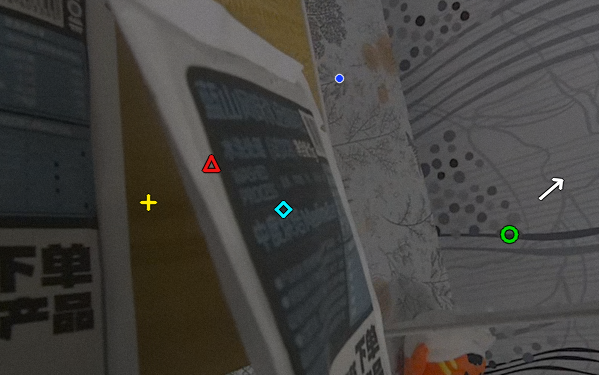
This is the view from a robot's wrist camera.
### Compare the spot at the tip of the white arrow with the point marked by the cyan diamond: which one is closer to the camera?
the point marked by the cyan diamond

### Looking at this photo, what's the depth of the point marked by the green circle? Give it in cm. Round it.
59 cm

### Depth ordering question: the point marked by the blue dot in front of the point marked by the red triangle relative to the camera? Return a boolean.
false

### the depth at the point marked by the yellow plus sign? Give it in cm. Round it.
13 cm

